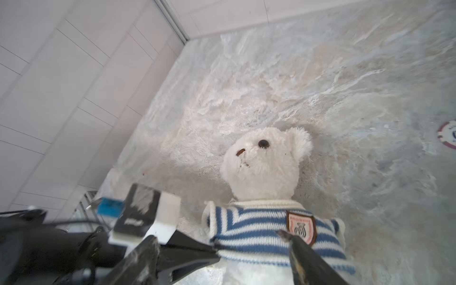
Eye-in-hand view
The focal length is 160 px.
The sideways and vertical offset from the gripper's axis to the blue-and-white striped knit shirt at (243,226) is 3.1 centimetres right and 8.0 centimetres down.
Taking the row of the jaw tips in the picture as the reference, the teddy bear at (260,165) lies above it.
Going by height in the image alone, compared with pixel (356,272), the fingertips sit higher.
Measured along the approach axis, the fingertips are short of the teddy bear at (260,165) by 12.3 centimetres.
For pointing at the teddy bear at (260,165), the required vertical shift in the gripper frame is down.
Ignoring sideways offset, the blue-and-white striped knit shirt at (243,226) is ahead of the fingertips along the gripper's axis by 8.0 centimetres.
